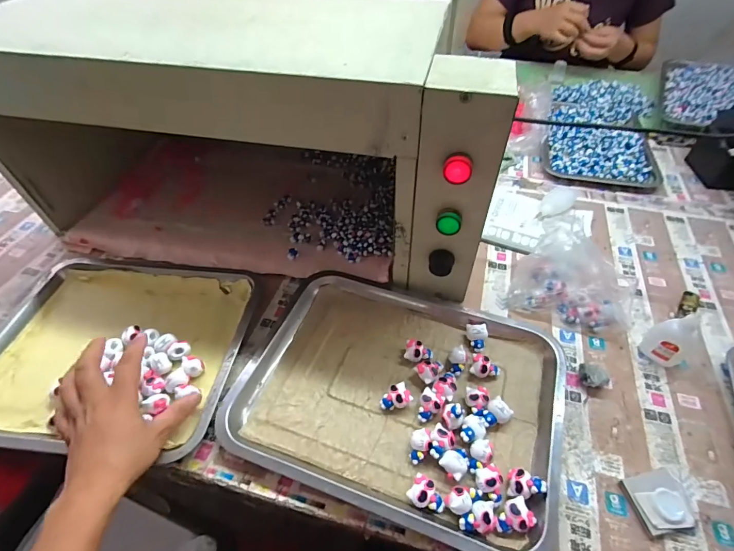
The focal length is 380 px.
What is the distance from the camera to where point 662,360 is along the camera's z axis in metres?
0.44

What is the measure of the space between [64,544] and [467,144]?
1.509 ft

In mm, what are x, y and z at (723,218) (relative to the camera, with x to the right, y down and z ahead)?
(568, -90, 581)

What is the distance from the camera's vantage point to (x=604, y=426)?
1.329 ft

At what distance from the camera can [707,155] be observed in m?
0.61

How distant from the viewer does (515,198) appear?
66.3 centimetres

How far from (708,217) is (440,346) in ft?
1.65

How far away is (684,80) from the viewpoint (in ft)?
2.63

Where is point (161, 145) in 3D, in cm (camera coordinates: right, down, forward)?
(-39.4, -24.9, 75.1)

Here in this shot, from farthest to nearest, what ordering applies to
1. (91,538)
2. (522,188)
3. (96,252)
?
(522,188) > (96,252) > (91,538)

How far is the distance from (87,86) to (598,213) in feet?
2.46

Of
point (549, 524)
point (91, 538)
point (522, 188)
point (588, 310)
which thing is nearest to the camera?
point (91, 538)

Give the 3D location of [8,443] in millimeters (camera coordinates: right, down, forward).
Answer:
(-375, 177, 404)

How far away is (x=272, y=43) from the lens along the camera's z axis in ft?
1.32

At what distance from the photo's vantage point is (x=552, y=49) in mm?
1006

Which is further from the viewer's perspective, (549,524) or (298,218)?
(298,218)

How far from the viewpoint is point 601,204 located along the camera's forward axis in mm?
641

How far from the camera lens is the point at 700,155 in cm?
63.2

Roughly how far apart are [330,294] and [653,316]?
440 millimetres

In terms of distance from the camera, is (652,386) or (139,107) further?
(139,107)

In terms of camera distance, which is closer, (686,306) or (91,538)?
(91,538)

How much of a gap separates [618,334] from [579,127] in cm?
48.3

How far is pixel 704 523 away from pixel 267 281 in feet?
1.84
